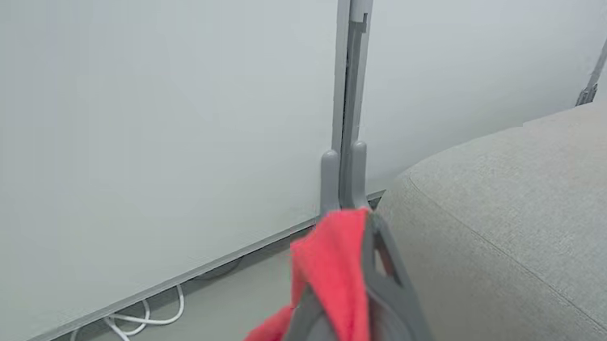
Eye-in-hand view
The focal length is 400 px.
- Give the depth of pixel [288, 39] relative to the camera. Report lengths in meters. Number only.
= 0.665
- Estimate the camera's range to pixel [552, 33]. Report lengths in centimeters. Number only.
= 104.1
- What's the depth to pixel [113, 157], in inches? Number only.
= 23.9
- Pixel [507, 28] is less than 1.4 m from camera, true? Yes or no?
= Yes
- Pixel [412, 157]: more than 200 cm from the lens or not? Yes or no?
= No
